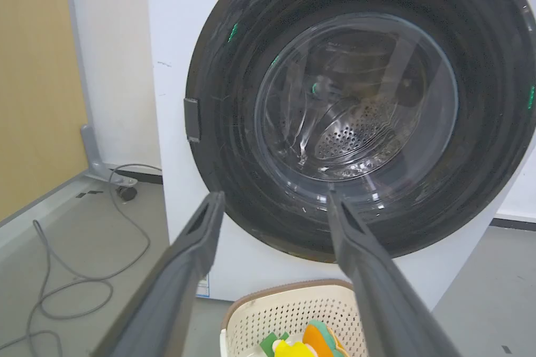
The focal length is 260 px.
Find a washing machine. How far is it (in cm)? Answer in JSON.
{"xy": [378, 99], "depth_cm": 41.7}
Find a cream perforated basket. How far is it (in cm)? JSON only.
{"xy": [279, 310], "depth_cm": 53.7}
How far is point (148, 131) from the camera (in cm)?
98.7
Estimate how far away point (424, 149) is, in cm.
43.3
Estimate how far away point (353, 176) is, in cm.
48.4
